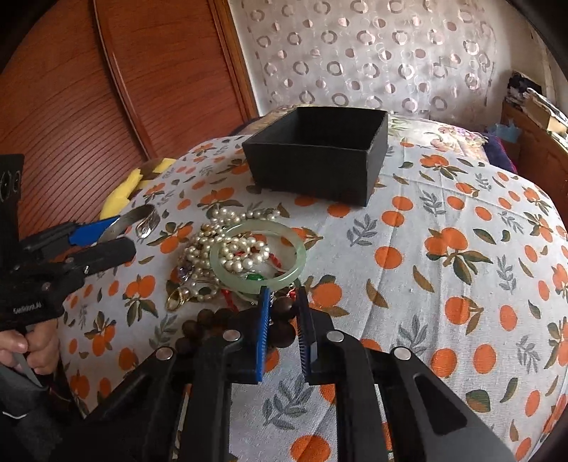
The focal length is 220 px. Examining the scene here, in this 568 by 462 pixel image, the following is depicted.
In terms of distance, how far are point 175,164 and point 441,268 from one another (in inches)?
17.69

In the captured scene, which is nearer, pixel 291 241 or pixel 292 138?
pixel 291 241

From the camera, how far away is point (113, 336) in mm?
147

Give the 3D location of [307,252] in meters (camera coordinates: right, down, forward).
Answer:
(0.020, 0.010, 0.169)

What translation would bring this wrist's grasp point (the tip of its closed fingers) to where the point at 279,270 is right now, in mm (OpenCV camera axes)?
(-3, -15, 24)

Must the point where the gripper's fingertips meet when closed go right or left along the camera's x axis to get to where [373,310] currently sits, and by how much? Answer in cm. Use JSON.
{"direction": "right", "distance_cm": 5.7}

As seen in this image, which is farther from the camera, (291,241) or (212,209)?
(212,209)

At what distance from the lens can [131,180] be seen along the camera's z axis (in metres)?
0.49

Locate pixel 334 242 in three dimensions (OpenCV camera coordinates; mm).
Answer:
(41, 2, 170)

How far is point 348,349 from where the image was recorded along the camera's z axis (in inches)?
2.76

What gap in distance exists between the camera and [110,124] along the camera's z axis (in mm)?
567

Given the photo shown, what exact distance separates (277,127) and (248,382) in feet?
0.84

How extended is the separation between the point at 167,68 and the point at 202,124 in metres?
0.37

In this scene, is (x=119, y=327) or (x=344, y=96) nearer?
(x=119, y=327)

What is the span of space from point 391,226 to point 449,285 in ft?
0.23

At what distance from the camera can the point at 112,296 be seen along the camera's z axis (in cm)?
18.2

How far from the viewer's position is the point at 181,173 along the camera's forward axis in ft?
1.11

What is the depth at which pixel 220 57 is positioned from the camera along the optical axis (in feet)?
2.92

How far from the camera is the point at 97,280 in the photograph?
0.673ft

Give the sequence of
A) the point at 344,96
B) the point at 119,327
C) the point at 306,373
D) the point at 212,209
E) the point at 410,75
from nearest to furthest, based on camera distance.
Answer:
the point at 306,373, the point at 119,327, the point at 212,209, the point at 410,75, the point at 344,96

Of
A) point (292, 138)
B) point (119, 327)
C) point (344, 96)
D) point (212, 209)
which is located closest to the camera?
point (119, 327)

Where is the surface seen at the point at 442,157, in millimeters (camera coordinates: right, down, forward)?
(212, -109, 218)

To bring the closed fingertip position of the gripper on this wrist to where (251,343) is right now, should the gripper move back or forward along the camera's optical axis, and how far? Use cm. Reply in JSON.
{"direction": "back", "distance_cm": 5.2}

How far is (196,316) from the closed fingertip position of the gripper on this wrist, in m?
0.07

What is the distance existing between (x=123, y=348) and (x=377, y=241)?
0.24 m

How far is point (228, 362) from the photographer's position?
0.07m

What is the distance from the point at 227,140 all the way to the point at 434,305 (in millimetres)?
422
